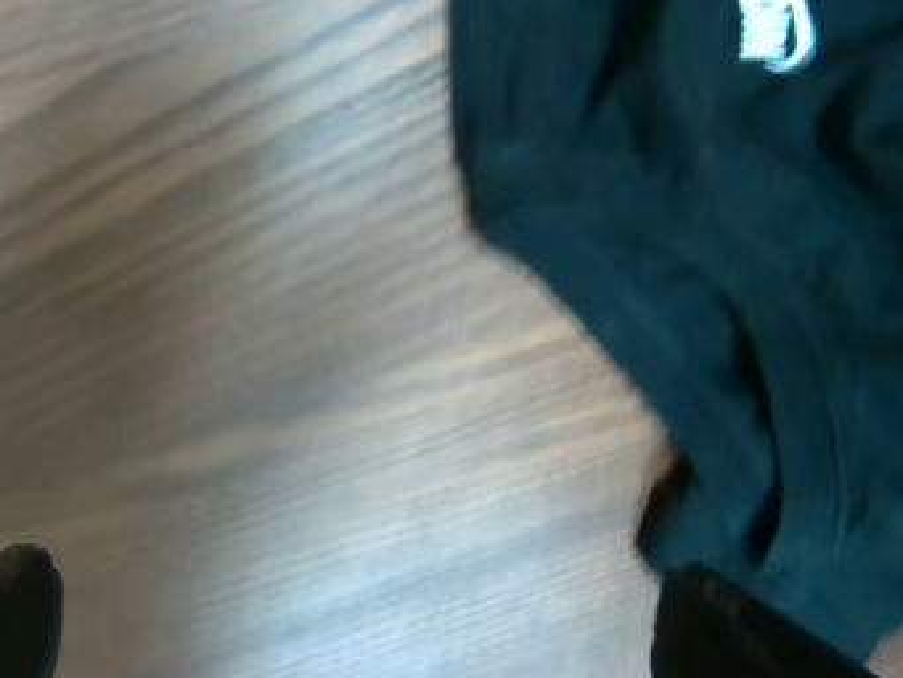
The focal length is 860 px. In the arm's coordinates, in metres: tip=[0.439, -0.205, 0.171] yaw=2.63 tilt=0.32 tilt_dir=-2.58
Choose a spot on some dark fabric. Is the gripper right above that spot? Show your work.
Dark fabric: pixel (864, 244)
Where the gripper would land: (271, 293)
Gap right in the picture: about 0.185 m
Gap up in the picture: about 0.018 m
Picture right, in the arm's axes = (cos(yaw), sin(yaw)) = (cos(2.63), sin(2.63)) = (-0.872, 0.490)
Picture up, in the arm's axes = (-sin(yaw), cos(yaw)) = (-0.490, -0.872)
Move = gap right * picture right + gap up * picture up = 0.185 * (-0.872, 0.490) + 0.018 * (-0.490, -0.872) = (-0.170, 0.075) m
Target = tip + move = (0.439, -0.205) + (-0.170, 0.075) = (0.269, -0.130) m
Distance to move = sqrt((-0.170)^2 + 0.075^2) = 0.186 m
Lined up (within 0.02 m)? 0.186 >= 0.02, so no
